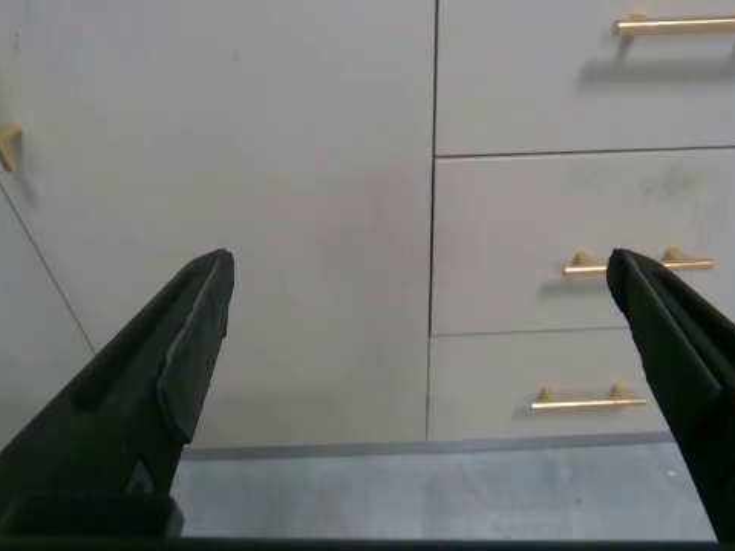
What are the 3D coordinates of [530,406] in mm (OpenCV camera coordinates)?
(179, 144, 543)

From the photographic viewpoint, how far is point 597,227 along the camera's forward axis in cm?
40.4

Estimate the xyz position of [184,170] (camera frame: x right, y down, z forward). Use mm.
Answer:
(-137, -79, 381)

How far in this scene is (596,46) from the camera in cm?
32.3

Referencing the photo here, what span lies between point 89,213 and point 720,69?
47.8cm

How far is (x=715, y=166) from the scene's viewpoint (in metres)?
0.371

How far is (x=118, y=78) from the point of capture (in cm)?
34.0

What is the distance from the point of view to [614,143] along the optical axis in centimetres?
36.2

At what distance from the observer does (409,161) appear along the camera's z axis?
37.2 centimetres

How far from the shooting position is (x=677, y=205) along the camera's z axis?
0.392m

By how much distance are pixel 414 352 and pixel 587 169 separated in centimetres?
23.2

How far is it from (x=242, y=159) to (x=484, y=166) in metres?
0.180

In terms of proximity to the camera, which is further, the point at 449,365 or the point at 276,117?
the point at 449,365

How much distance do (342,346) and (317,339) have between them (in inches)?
0.99

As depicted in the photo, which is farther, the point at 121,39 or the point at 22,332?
the point at 22,332

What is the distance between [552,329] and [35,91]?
1.501 ft

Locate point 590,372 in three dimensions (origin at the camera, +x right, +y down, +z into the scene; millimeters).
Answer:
(230, 101, 508)

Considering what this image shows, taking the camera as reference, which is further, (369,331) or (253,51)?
(369,331)

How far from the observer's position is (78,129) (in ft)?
1.191

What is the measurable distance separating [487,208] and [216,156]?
210 millimetres

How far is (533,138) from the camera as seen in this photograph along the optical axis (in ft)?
1.179
